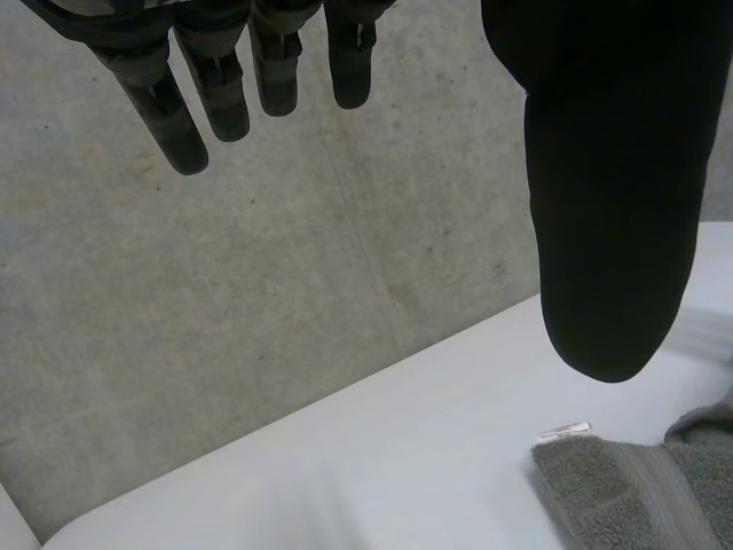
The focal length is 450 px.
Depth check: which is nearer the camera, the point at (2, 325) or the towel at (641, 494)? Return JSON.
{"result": "towel at (641, 494)"}
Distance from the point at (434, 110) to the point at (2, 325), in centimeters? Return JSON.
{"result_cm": 66.6}
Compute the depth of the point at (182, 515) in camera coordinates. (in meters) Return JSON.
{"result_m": 0.545}
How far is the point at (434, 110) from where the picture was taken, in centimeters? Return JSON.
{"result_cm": 70.2}
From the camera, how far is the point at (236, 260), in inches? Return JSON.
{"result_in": 25.1}
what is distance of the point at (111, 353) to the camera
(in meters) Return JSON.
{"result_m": 0.604}
